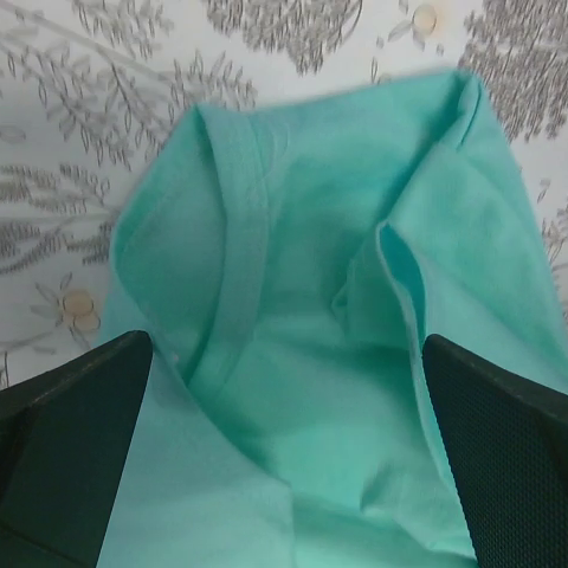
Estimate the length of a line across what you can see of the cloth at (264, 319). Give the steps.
Physical size ≈ 19.0 cm
Endpoints: (103, 319), (562, 319)
Size in the image = 562 - 103 = 459 px
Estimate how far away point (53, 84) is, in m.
0.149
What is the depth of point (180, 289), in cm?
17.5
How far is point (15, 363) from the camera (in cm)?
17.4
